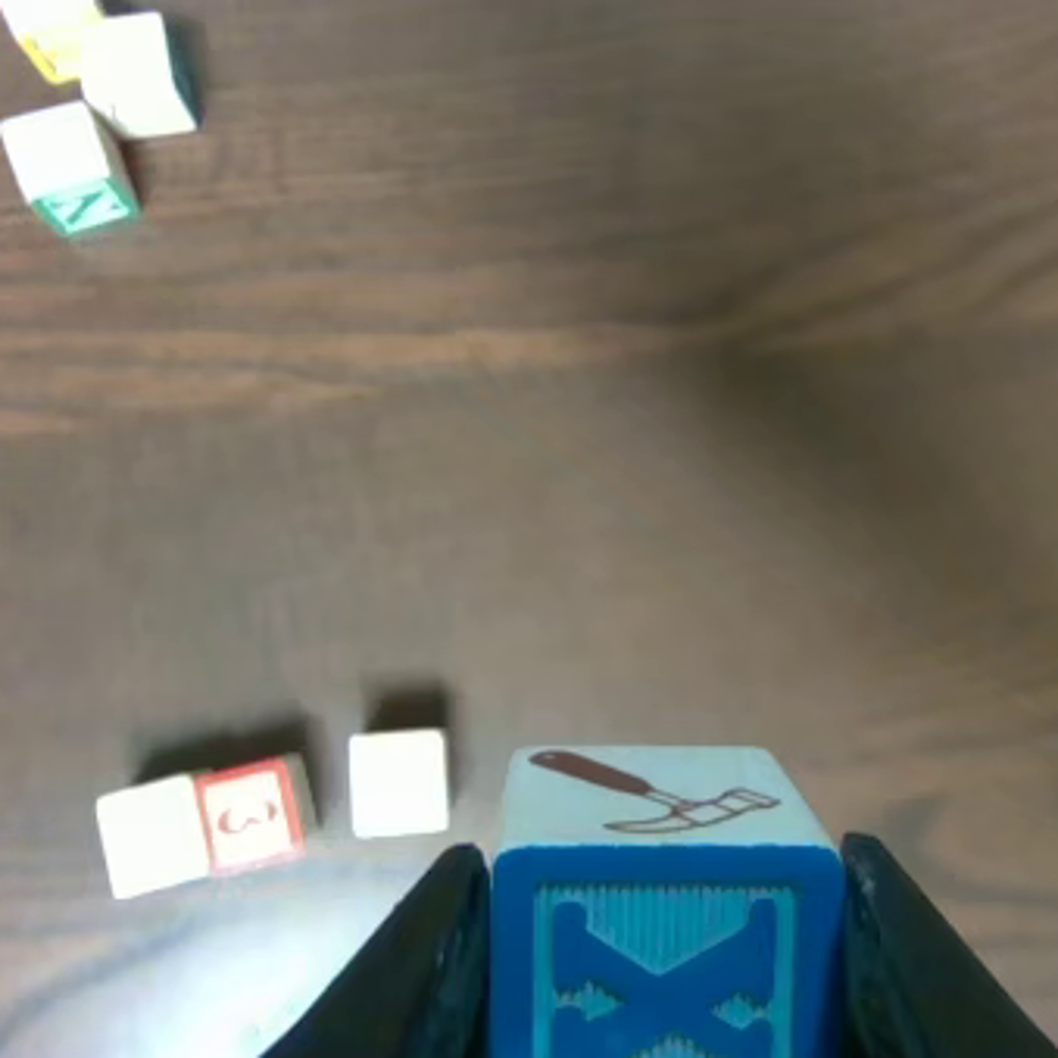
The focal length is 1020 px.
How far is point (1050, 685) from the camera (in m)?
0.39
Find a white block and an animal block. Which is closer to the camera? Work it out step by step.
White block: pixel (394, 759), depth ~ 33.3 cm
Animal block: pixel (666, 903), depth ~ 8.0 cm
Compare the depths: 8.0 < 33.3
Closer to the camera: animal block
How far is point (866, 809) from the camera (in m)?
0.38
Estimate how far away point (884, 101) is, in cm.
42.0
